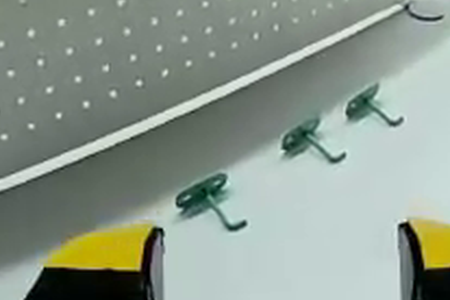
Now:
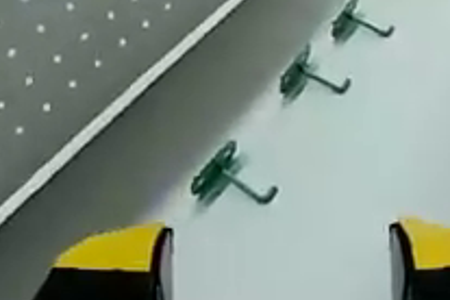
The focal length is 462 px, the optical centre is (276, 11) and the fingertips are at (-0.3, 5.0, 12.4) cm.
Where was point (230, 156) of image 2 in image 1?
[218, 186]
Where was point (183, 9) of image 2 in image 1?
[226, 61]
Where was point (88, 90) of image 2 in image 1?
[124, 102]
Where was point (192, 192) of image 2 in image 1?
[176, 204]
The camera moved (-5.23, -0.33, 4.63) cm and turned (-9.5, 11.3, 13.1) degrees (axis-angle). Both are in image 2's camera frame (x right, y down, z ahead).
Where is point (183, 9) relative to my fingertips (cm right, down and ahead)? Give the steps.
In image 1: (226, 61)
Lens distortion: small
Without the rotation = (226, 61) rotated by (9.5, -11.3, -13.1) degrees = (136, 6)
Shift in x = 136 - 183 = -47 px
Pixels from centre = 136 - 276 = -140 px
Depth = (focal length * move right - pixels from centre * move ahead) / shift = (462 * (-5.23) - (-140) * 4.63) / (-47) = (-2416.26 - (-648.2)) / (-47) = -1768.06 / (-47) = 37.6 cm
Right of the camera = (x - centre x) * depth / focal length = (183 - 276) * 37.6 / 462 = -7.6 cm
Down from the camera = (y - centre y) * depth / focal length = (9 - 11) * 37.6 / 462 = -0.2 cm
From the fingertips = (right, down, depth) - fingertips = (-7.6, -0.2, 37.6) - (-0.3, 5.0, 12.4) = (-7.3, -5.2, 25.2) cm
Between the fingers? no
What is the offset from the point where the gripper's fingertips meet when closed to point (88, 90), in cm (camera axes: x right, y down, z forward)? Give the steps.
In image 1: (124, 102)
Lens distortion: too large to triangulate
Depth by eye: about 31.2 cm
Right of the camera: about -13.7 cm
Down from the camera: about 5.7 cm
From the fingertips = (right, down, depth) - fingertips = (-13.7, 5.7, 31.2) - (-0.3, 5.0, 12.4) = (-13.4, 0.7, 18.8) cm
Between the fingers? no
